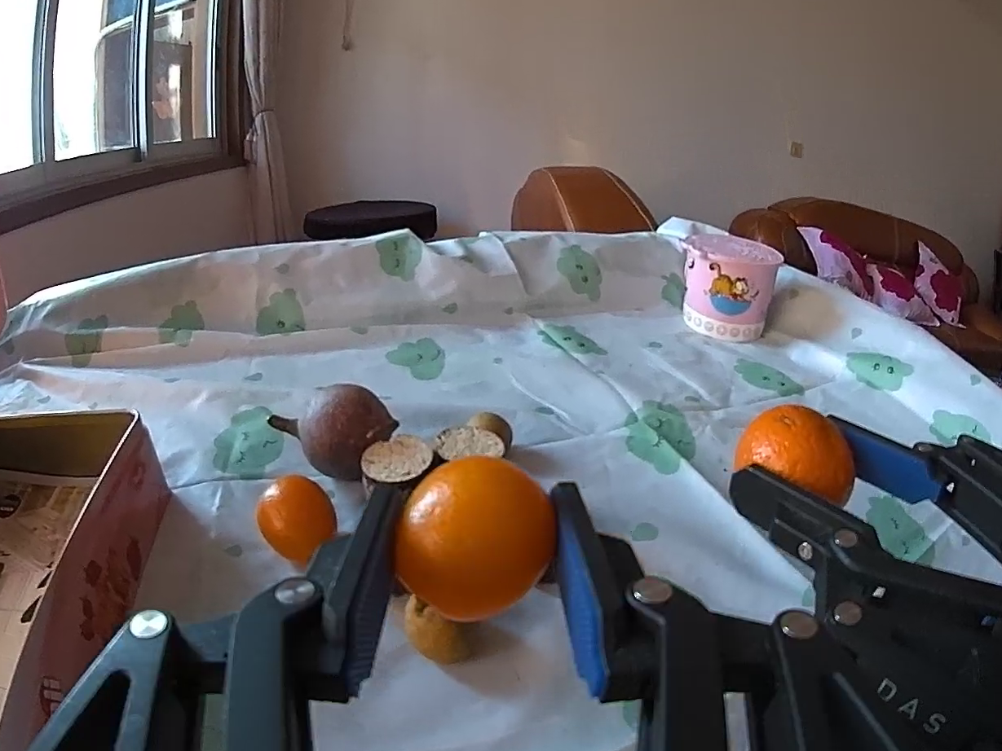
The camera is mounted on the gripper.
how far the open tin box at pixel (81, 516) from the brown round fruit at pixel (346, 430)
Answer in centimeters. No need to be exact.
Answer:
Roughly 12 cm
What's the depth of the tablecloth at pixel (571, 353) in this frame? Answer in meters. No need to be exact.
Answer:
Roughly 0.38 m
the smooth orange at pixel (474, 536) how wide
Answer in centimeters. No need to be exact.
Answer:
Roughly 3 cm
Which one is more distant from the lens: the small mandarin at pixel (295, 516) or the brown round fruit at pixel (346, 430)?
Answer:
The brown round fruit
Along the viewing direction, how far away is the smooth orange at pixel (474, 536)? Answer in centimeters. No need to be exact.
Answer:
Roughly 10 cm
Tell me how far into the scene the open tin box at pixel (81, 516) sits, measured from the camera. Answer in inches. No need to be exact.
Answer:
Roughly 5 in
